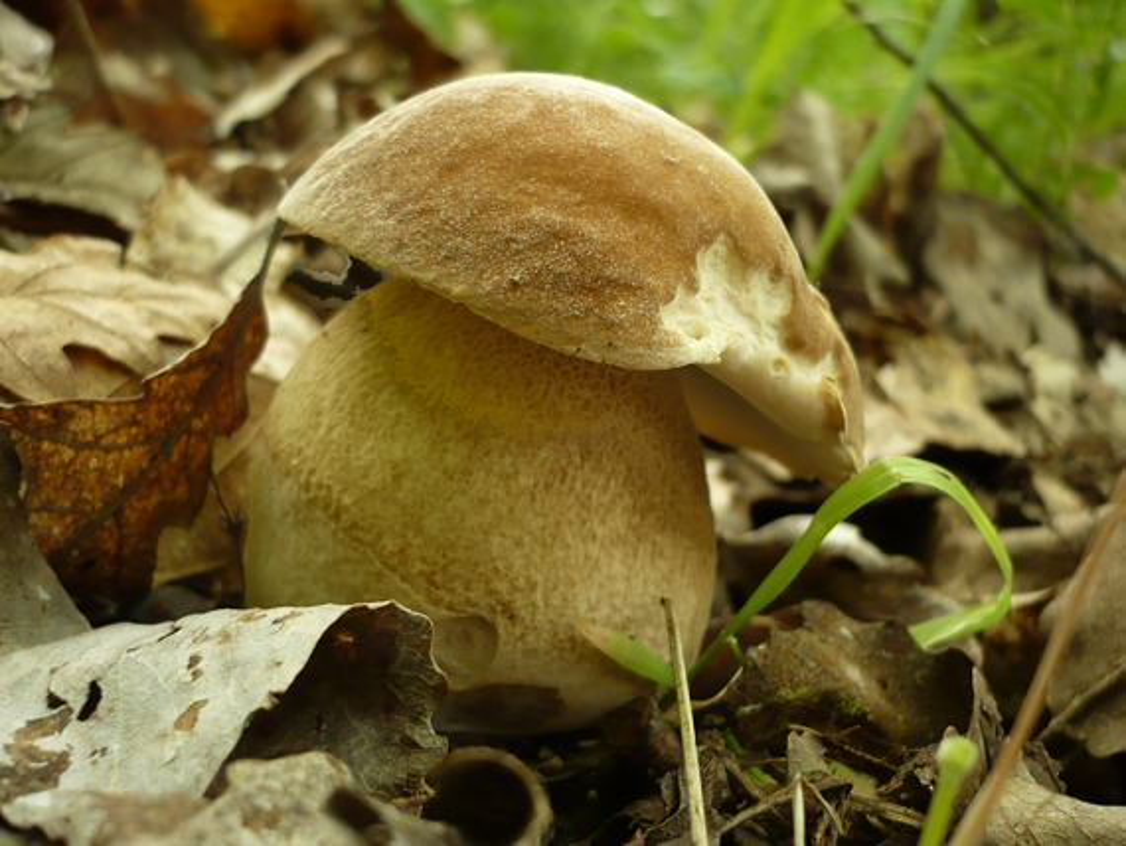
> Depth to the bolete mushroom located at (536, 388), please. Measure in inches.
Its depth is about 7.1 in.
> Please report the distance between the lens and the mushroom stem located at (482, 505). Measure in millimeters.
Around 174 mm.
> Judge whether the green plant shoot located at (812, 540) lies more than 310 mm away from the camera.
No.
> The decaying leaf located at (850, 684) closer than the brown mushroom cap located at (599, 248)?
No.
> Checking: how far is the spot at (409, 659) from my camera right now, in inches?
6.2 in or so.
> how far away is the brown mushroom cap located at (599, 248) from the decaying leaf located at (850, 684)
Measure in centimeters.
It comes to 8.3 cm.
